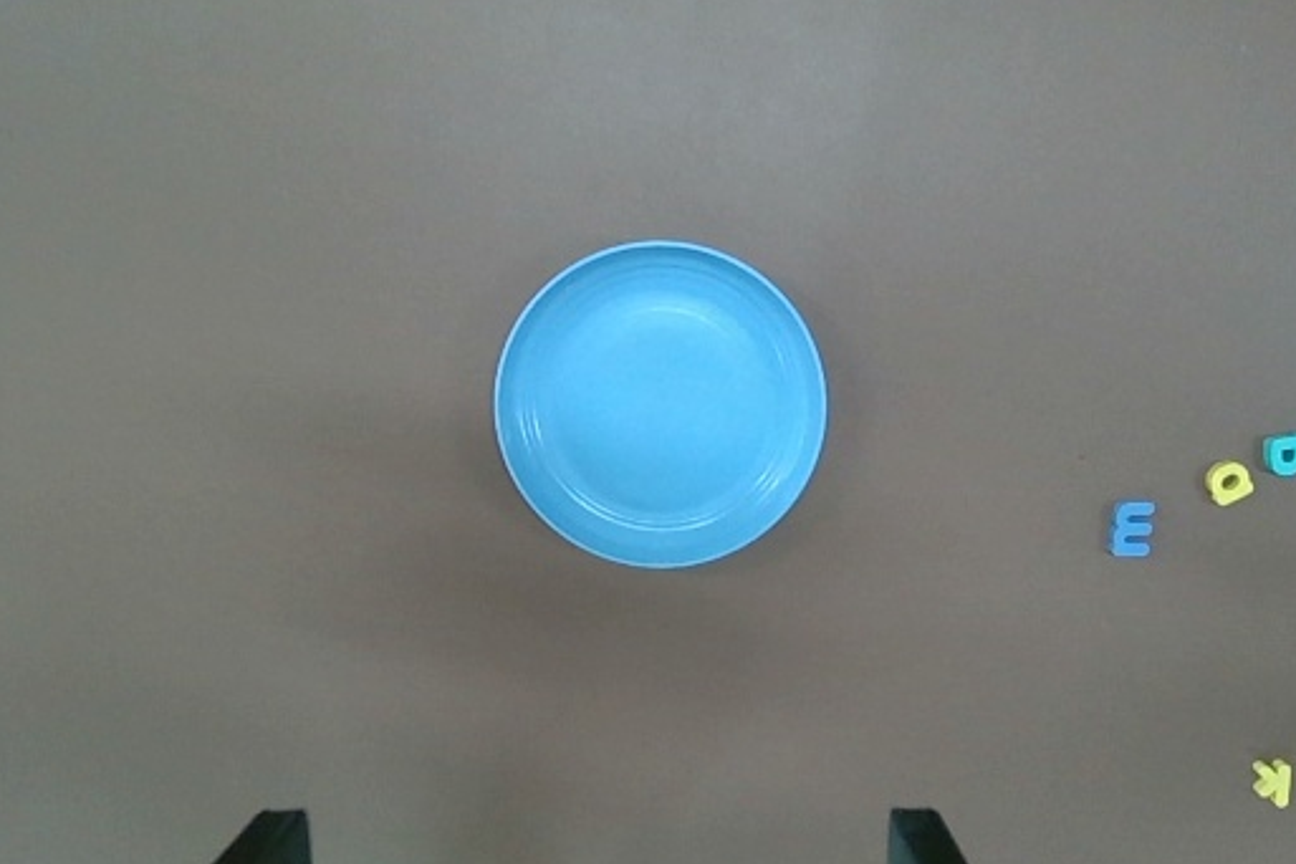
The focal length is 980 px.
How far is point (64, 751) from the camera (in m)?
0.663
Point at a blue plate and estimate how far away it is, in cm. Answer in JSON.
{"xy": [660, 387], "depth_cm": 59.7}
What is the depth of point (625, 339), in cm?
59.0
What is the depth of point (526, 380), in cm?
58.7
